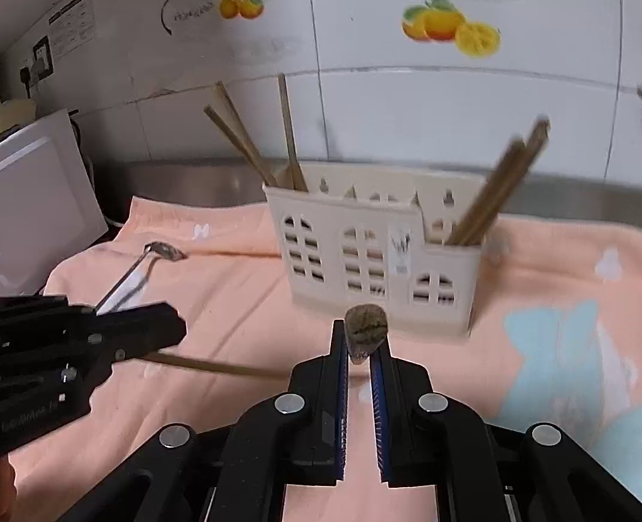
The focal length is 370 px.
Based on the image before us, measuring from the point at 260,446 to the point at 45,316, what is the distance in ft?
0.492

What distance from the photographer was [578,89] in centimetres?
27.2

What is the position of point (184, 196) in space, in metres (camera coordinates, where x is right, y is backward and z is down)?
(-0.211, -0.537, -0.097)

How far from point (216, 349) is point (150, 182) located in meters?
0.341

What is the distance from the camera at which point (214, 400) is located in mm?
309

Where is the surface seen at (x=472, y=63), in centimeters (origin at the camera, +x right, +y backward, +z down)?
(14.8, -30.7, -19.6)

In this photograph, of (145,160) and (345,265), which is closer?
(345,265)

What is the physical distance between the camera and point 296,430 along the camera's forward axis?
76mm

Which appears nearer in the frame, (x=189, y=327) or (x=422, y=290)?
(x=422, y=290)

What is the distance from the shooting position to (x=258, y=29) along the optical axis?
368 millimetres

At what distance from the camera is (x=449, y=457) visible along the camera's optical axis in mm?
60

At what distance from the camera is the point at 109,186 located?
60.8cm

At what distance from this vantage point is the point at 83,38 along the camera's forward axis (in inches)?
18.31

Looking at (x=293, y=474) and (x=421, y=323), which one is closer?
(x=293, y=474)

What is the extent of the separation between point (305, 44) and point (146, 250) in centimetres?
32.9

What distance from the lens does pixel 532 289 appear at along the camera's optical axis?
0.359 m

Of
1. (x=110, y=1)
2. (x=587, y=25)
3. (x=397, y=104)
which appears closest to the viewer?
(x=587, y=25)

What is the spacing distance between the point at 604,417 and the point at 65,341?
0.378m

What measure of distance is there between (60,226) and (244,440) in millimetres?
610

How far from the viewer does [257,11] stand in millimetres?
355

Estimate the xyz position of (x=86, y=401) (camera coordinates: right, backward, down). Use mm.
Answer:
(-92, -116, 55)

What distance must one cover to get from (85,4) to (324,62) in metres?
0.470

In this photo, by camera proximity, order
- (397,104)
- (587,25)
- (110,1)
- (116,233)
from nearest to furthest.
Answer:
(587,25)
(397,104)
(110,1)
(116,233)
